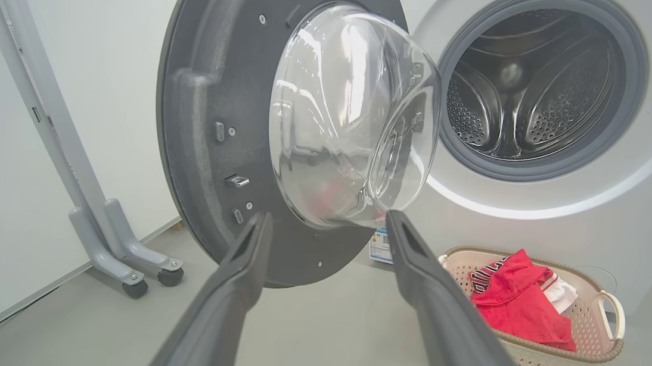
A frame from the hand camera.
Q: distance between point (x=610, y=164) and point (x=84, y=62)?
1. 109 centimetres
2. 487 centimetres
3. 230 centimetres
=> 1
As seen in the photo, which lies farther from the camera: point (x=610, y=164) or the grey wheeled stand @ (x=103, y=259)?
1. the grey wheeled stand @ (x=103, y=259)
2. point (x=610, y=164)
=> 1
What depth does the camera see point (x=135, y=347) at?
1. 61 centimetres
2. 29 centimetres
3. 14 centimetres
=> 1
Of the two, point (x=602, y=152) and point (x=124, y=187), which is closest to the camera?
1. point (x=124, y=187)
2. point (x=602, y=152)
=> 2
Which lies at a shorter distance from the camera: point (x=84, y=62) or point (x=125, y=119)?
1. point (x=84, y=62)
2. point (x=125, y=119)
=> 1
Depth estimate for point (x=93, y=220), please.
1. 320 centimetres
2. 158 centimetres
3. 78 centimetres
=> 3
